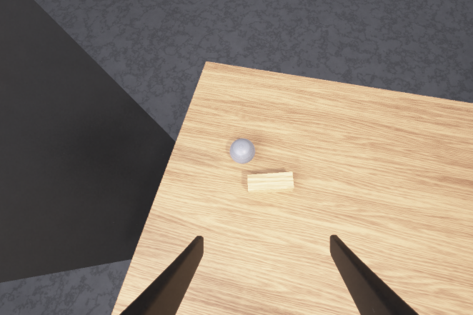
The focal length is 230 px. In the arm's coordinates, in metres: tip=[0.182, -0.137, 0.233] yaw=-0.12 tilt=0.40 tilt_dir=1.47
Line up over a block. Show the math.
Block: pixel (270, 183)
Going straight down, the gripper lands at: (267, 238)
Gap right in the image: about 0.006 m
Gap up in the image: about 0.079 m
Image right, in the arm's axes = (cos(yaw), sin(yaw)) = (cos(-0.12), sin(-0.12)) = (0.993, -0.120)
Image up, in the arm's axes = (-sin(yaw), cos(yaw)) = (0.120, 0.993)
Move = gap right * image right + gap up * image up = 0.006 * (0.993, -0.120) + 0.079 * (0.120, 0.993) = (0.015, 0.078) m
Goal = tip + move = (0.182, -0.137) + (0.015, 0.078) = (0.197, -0.059) m
Length of the move = sqrt(0.015^2 + 0.078^2) = 0.079 m
Lined up before the move (within 0.02 m)? 0.079 >= 0.02, so no
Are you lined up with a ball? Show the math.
Ball: pixel (242, 151)
Going straight down, the gripper lands at: (267, 238)
Gap right in the image: about -0.037 m
Gap up in the image: about 0.129 m
Image right, in the arm's axes = (cos(yaw), sin(yaw)) = (cos(-0.12), sin(-0.12)) = (0.993, -0.120)
Image up, in the arm's axes = (-sin(yaw), cos(yaw)) = (0.120, 0.993)
Move = gap right * image right + gap up * image up = -0.037 * (0.993, -0.120) + 0.129 * (0.120, 0.993) = (-0.021, 0.133) m
Goal = tip + move = (0.182, -0.137) + (-0.021, 0.133) = (0.161, -0.004) m
Length of the move = sqrt((-0.021)^2 + 0.133^2) = 0.135 m
Lined up (within 0.02 m)? 0.135 >= 0.02, so no
